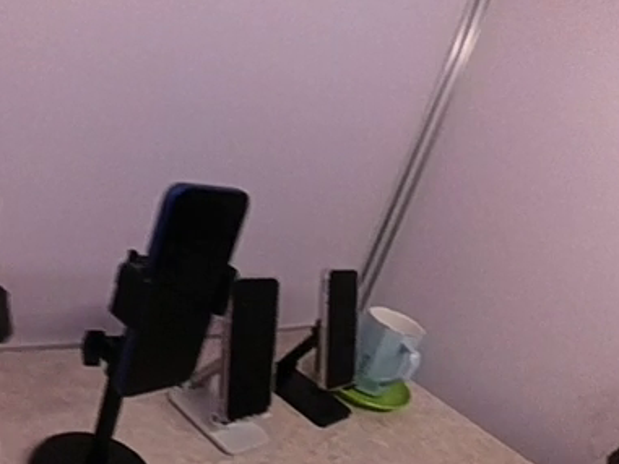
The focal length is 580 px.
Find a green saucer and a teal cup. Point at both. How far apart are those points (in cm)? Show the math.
Green saucer: pixel (393, 398), depth ≈ 79.9 cm
Teal cup: pixel (390, 336), depth ≈ 75.7 cm
Difference across the image ≈ 9.7 cm
Depth difference = 79.9 - 75.7 = 4.2 cm
Straight-line distance = √(difference across the image² + depth difference²) = √(9.7² + 4.2²) = 10.6 cm
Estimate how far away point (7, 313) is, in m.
0.252
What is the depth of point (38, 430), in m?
0.474
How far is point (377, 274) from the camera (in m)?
1.065
